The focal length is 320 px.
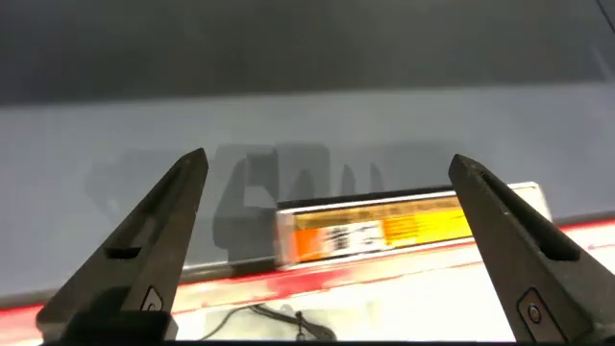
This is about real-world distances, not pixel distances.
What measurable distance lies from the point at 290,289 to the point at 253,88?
16.1cm

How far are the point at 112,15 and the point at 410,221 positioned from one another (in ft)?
0.98

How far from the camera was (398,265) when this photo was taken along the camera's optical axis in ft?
0.77

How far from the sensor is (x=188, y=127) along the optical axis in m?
0.24

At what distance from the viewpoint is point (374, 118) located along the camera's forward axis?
0.27 meters

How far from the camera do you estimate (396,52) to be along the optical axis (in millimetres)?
299

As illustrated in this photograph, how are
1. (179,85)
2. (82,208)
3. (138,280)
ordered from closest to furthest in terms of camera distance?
(138,280) < (82,208) < (179,85)

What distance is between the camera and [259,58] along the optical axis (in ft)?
0.90

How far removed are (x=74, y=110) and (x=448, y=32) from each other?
0.34m

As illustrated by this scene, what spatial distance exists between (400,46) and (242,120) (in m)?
0.17

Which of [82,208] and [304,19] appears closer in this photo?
[82,208]

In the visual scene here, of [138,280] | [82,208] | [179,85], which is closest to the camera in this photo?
[138,280]

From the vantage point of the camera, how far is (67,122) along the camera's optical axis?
0.752 feet

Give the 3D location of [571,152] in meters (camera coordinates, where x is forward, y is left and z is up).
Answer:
(0.287, -0.240, 0.023)

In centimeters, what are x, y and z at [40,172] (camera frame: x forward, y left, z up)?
(21.3, 18.1, 0.4)

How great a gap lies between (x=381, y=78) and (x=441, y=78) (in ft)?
0.20

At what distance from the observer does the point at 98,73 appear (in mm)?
247

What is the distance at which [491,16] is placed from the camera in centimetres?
33.6

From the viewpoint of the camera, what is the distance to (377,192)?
0.810 ft

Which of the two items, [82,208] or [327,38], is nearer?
[82,208]

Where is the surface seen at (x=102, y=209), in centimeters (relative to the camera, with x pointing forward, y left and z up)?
(21.1, 13.7, -2.1)

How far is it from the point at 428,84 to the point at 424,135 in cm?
5.5

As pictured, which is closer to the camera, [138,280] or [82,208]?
[138,280]
